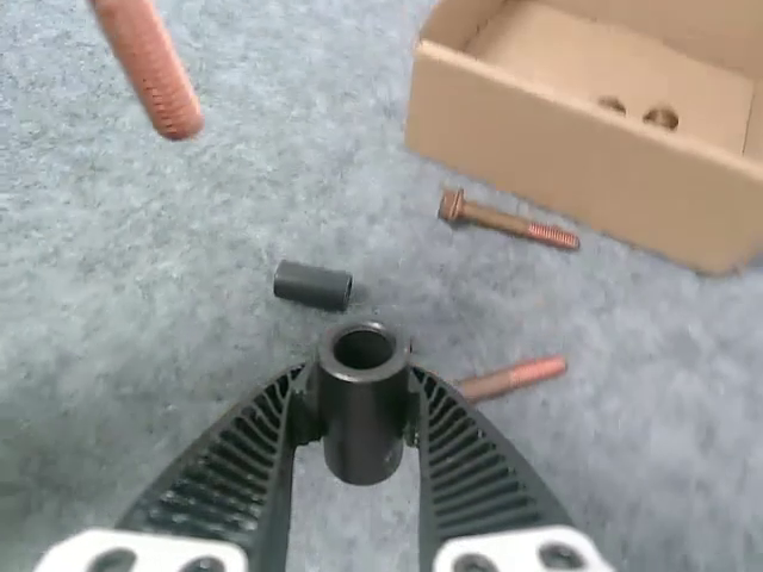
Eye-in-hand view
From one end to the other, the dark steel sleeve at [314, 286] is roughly 3.6 cm.
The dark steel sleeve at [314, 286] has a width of 1.8 cm.
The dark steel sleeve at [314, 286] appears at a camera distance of 24.8 cm.
